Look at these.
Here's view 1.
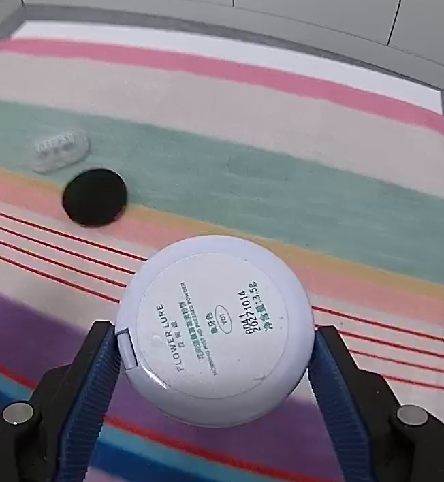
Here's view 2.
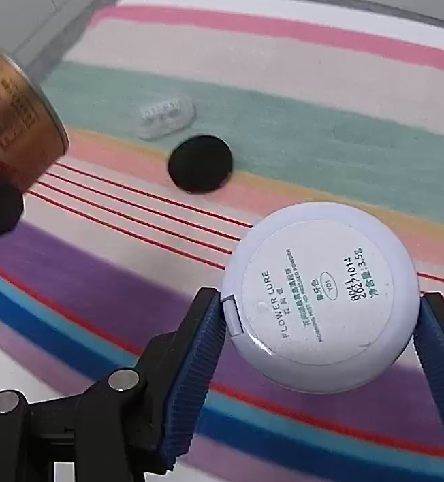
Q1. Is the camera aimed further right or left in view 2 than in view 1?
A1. left

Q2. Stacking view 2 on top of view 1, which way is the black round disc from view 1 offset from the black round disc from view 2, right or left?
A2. left

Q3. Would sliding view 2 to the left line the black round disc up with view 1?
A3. yes

